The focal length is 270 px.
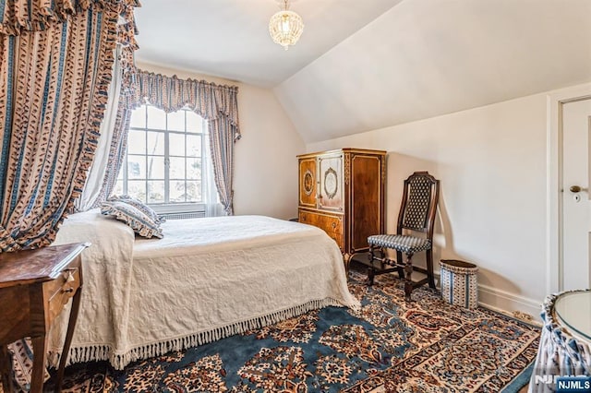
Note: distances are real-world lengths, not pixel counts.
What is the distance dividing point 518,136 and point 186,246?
291 centimetres

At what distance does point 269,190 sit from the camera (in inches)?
180

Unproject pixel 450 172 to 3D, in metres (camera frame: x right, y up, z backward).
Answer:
(1.66, 0.26, -2.94)

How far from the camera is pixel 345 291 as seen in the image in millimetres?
2510

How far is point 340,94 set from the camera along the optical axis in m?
3.68

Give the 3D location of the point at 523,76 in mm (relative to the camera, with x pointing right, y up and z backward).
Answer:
(1886, 998, -2271)

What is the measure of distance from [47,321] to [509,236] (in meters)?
3.21

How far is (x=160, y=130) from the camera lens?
12.5 ft

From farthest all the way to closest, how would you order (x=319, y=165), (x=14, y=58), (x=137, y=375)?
(x=319, y=165)
(x=137, y=375)
(x=14, y=58)

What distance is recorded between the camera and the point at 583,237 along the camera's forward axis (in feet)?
6.96

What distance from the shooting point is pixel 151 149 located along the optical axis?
3754mm

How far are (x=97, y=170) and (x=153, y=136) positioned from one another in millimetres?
924

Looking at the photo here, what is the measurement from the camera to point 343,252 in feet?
10.7

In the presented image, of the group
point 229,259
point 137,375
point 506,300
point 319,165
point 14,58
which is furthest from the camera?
point 319,165

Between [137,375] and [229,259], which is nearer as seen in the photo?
[137,375]

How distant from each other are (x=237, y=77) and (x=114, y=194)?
7.54 feet

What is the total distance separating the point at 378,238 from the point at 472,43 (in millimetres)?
1996

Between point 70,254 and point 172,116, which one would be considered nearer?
point 70,254

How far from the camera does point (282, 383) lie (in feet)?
5.07

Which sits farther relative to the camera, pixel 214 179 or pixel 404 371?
pixel 214 179

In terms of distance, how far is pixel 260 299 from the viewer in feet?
7.06

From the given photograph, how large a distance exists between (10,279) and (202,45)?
2.95 m

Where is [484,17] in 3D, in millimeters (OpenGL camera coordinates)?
(1439, 1369, -2090)
